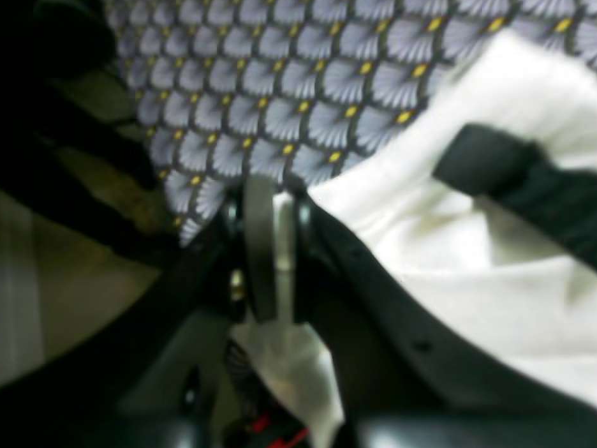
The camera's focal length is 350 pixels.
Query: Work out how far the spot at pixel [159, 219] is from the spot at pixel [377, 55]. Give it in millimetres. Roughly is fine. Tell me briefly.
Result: Roughly 1091mm.
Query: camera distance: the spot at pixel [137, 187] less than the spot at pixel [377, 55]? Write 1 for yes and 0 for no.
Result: 0
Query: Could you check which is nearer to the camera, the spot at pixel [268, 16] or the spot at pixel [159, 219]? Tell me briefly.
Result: The nearer one is the spot at pixel [268, 16].
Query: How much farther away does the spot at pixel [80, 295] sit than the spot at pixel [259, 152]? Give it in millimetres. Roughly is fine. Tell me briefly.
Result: by 1027mm
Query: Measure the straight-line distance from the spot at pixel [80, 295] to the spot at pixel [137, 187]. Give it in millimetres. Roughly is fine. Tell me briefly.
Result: I get 450mm.
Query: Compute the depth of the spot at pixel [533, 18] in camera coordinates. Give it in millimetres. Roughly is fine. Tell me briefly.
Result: That's 167mm.
